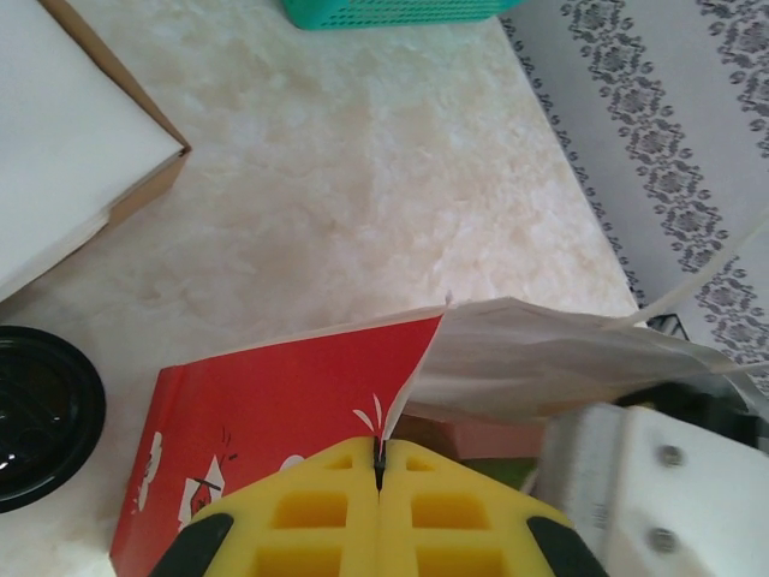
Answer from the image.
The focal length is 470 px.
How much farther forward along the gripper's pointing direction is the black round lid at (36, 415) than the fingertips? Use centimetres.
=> 12.3 cm.
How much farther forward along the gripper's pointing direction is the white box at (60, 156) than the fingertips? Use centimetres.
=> 19.5 cm.
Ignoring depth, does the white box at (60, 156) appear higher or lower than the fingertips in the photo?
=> Higher.
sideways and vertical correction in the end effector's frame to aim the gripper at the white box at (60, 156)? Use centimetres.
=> 17.7 cm left and 2.6 cm up.
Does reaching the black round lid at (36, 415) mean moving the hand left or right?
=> Left.
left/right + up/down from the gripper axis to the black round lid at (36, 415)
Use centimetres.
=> 18.2 cm left and 9.5 cm down.
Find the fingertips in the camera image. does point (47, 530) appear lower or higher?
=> Lower.
